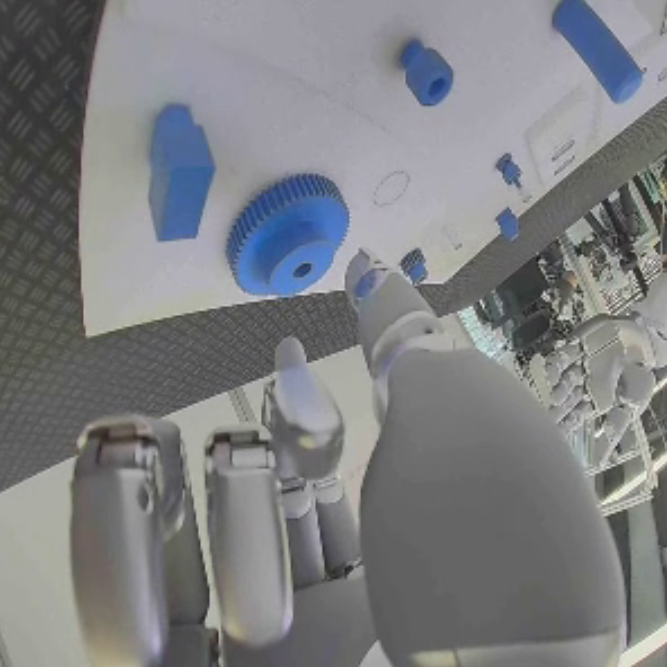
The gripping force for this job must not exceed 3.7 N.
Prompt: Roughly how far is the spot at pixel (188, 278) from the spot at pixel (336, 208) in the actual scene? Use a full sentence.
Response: The real-world distance between the spot at pixel (188, 278) and the spot at pixel (336, 208) is approximately 7.4 cm.

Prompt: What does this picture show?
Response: A grey robotic hand reaches toward a pale surface with various blue parts on it, while a cluttered workspace is visible in the background.

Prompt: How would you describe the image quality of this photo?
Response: Somewhat soft and grainy, with wide-angle distortion

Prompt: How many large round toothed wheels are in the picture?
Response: There is one large round toothed wheel.

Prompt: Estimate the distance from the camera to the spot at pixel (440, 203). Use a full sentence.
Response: Seen from the camera, the spot at pixel (440, 203) lies at a depth of 21.1 cm.

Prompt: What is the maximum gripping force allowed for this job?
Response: The maximum gripping force allowed is 3.7 N.

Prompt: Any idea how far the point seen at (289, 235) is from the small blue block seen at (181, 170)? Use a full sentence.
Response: The small blue block seen at (181, 170) lies at a distance from the point seen at (289, 235) of about 6.3 cm.

